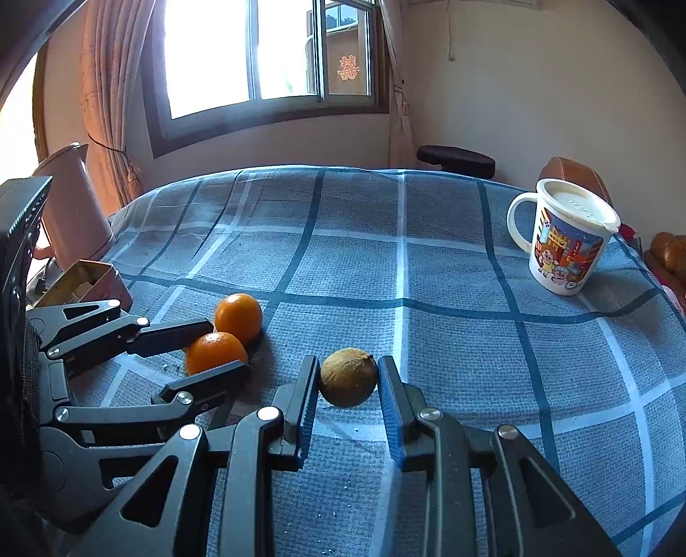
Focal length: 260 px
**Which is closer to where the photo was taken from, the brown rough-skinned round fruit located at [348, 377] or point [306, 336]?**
brown rough-skinned round fruit located at [348, 377]

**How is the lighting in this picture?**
Daylight comes in through the window, which is overexposed, while the table is still clearly visible.

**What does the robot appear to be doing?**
Picking up or moving a small round object.

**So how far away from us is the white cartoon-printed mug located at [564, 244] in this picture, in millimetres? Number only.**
174

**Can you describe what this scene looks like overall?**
Black robot grippers reach over a table covered with a blue plaid cloth, and one of them holds a small round brown object. Two orange fruits, a white mug with a colorful print, a pinkish pitcher and a small open box are also on the table. Behind it are a bright window with curtains and a plain pale wall.

